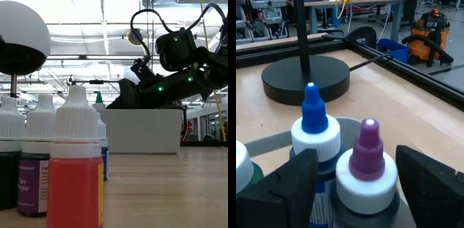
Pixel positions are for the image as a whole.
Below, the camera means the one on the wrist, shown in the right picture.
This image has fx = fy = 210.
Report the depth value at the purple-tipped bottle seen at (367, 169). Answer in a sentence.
I'd estimate 0.084 m.

